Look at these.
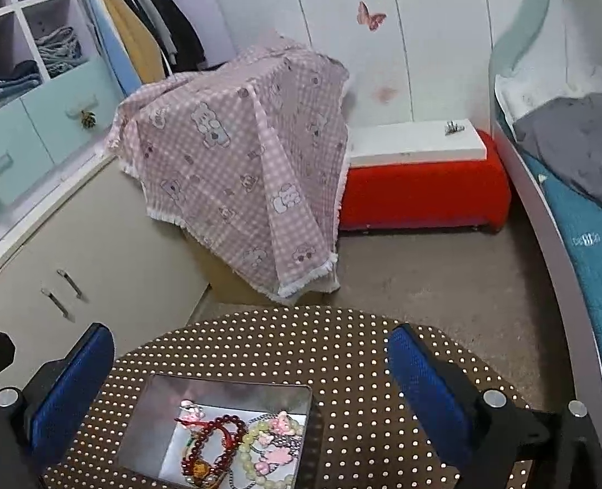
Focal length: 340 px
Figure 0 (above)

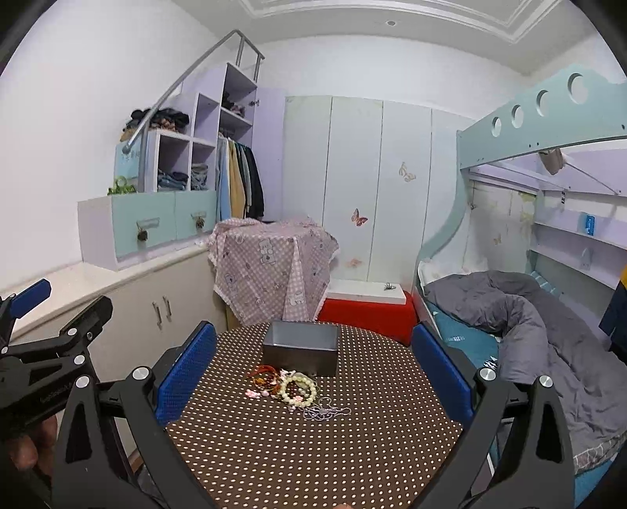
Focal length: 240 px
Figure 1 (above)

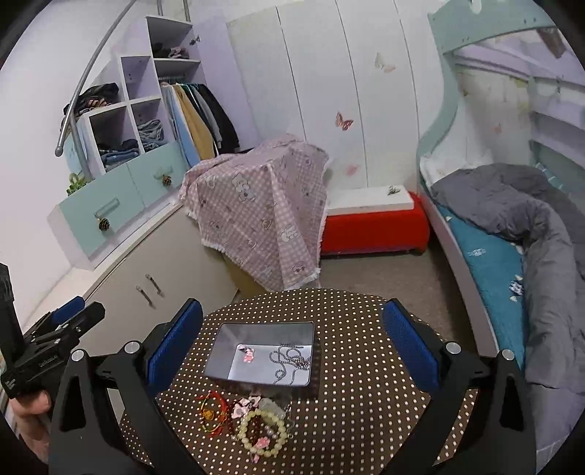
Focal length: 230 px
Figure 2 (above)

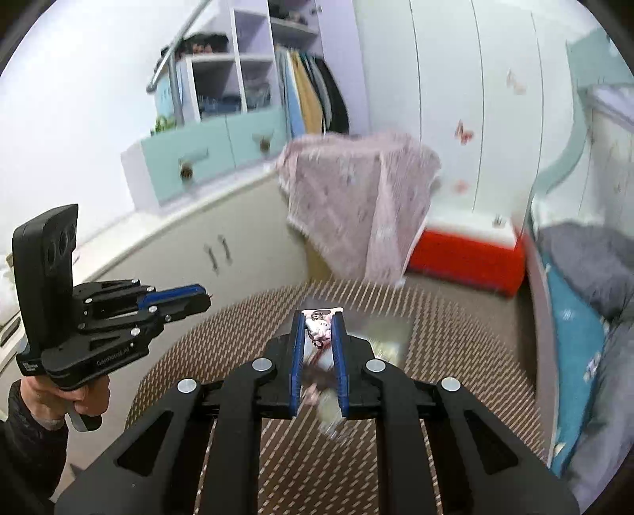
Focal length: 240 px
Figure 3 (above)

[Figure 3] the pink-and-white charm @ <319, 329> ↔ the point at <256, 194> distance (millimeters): 916
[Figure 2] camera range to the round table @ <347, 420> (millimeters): 208
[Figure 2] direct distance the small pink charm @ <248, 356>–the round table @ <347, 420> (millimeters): 153
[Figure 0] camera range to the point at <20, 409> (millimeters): 52
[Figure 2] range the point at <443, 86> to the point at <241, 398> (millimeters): 1756
